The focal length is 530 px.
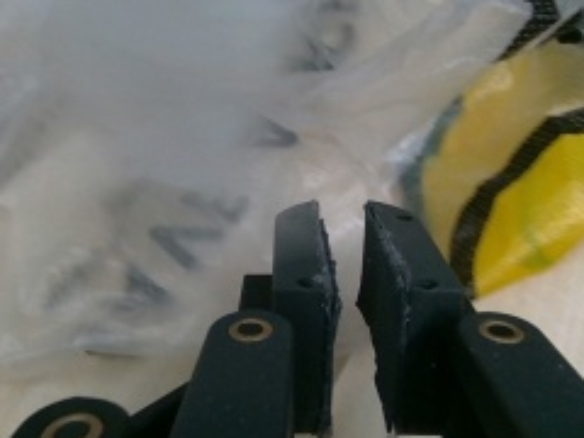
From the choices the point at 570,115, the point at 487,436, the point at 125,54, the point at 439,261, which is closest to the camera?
the point at 487,436

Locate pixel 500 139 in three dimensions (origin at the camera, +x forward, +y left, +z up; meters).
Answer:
(0.119, -0.047, 0.018)

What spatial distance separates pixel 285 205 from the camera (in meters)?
0.113

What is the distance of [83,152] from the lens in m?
0.116

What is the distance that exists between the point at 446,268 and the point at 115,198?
68mm

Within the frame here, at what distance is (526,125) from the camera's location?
116mm

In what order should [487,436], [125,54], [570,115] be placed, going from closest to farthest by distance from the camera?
[487,436]
[570,115]
[125,54]

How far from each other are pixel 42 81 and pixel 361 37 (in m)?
0.083

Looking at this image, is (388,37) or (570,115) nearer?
(570,115)

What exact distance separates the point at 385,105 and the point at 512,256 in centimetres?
5.1

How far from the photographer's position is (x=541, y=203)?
0.344 feet

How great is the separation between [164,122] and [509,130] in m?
0.079

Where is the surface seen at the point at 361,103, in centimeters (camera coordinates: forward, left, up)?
(13.2, -1.7, 2.9)

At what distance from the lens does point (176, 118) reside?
12.3 cm

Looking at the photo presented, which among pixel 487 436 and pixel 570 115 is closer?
pixel 487 436

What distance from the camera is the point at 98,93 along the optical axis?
125 millimetres

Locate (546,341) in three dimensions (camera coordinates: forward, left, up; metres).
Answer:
(0.069, -0.033, -0.016)

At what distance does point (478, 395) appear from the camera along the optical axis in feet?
0.209

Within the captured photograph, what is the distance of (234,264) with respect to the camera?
104mm

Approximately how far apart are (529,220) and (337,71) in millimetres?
62

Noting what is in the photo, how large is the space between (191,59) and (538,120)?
8.6 centimetres

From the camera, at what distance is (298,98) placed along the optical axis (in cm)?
13.2

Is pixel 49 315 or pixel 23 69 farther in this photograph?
pixel 23 69
